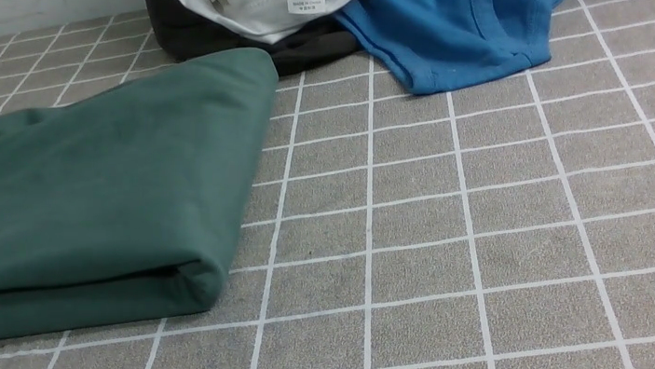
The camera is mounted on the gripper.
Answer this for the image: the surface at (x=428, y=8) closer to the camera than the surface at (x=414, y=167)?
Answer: no
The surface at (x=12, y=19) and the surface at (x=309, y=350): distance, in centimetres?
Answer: approximately 60.2 centimetres
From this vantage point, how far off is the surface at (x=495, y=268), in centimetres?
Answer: approximately 37.2 centimetres
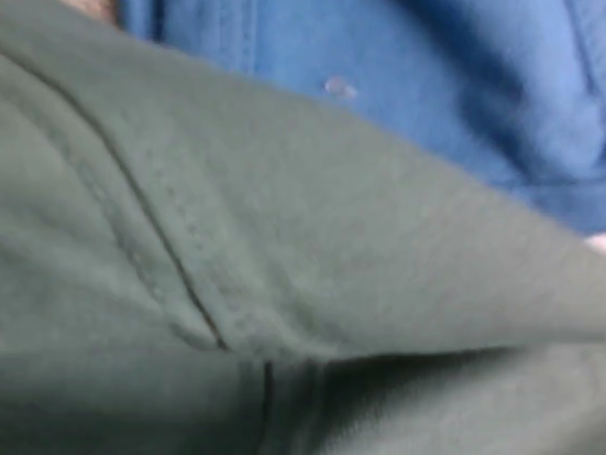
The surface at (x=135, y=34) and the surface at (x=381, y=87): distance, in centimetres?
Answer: approximately 3.6 centimetres
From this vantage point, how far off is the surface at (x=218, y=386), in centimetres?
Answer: approximately 14.0 centimetres
